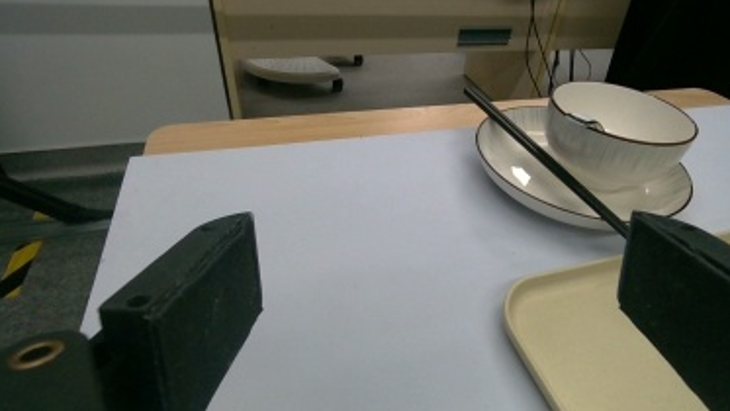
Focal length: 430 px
For the bowl at [613, 112] to be kept by the crop, which half of the frame should be trimmed off, left or right? Answer in JSON.
Answer: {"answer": "left"}
Suppose two grippers wait at opposite side edges of the image. Which one, right or left, has the longer reach to the bowl at [613, 112]? Answer in JSON.
Answer: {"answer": "left"}
